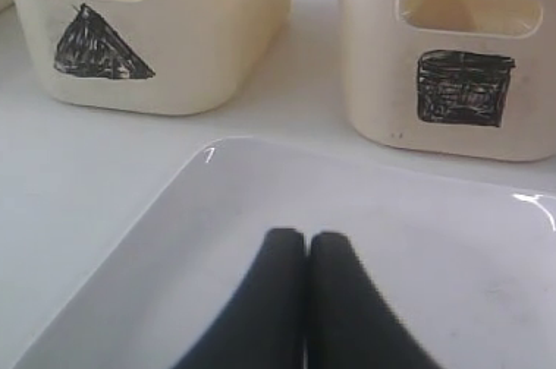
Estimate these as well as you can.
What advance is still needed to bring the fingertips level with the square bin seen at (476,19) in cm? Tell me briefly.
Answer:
The square bin seen at (476,19) is 34.9 cm ahead.
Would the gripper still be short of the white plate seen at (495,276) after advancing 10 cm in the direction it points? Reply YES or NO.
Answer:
YES
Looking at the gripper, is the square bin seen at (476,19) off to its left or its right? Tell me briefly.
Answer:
Right, judging by the image.
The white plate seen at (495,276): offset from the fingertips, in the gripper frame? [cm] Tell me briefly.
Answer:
Move 9.7 cm right, 14.3 cm down and 20.6 cm forward.
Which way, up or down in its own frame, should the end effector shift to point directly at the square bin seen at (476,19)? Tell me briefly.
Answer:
Move the gripper down.
